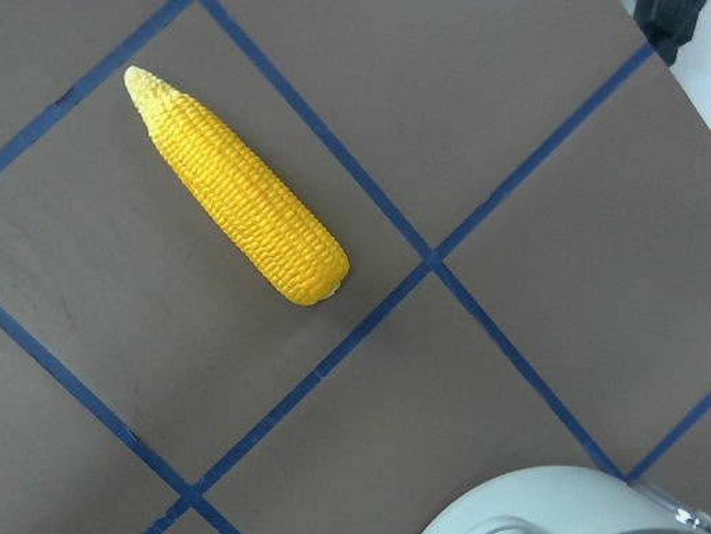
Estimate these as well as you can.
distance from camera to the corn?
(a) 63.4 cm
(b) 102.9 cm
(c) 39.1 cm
(c) 39.1 cm
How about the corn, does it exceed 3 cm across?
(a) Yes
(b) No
(a) Yes
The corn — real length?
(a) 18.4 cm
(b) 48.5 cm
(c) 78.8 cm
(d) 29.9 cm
(a) 18.4 cm
